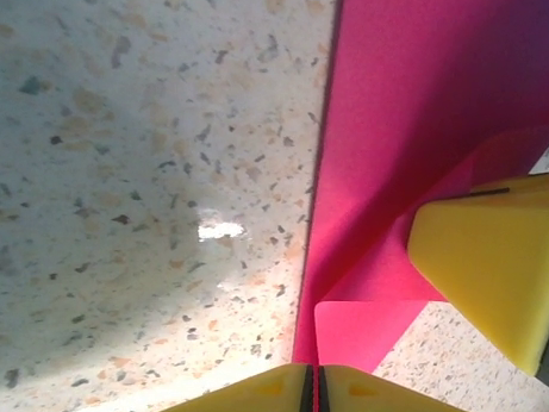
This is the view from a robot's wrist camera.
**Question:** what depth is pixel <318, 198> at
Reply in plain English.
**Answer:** The estimated depth of pixel <318, 198> from the camera is 109 mm.

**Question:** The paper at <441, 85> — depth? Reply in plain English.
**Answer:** The camera sees the paper at <441, 85> at a depth of 115 mm.

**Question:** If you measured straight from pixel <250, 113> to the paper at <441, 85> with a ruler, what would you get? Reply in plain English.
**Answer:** The actual distance between pixel <250, 113> and the paper at <441, 85> is close to 54 mm.

